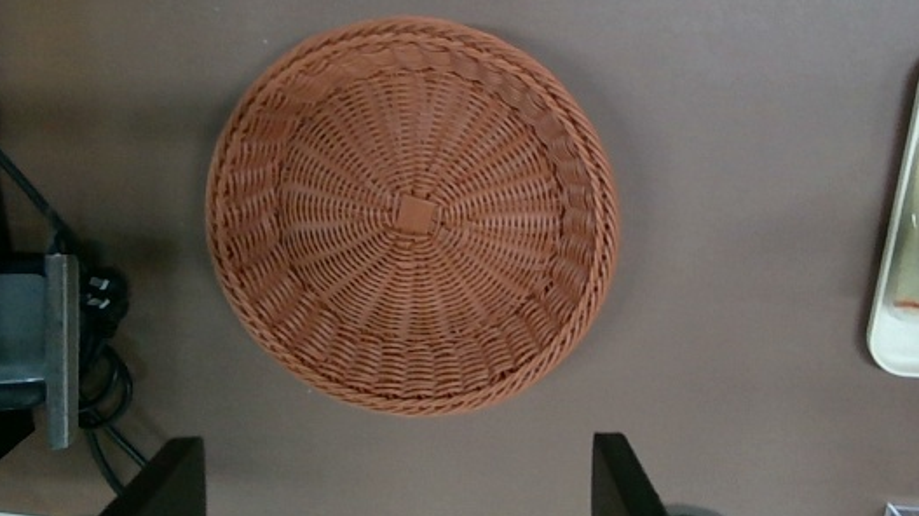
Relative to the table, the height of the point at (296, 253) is 0.6 inches.
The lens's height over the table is 20.1 inches.
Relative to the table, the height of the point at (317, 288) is 0.7 inches.
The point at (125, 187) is 0.0 inches above the table.
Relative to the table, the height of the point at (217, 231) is 2.2 inches.
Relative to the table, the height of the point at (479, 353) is 1.2 inches.
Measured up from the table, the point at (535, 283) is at 0.8 inches.
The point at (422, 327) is 0.6 inches above the table.
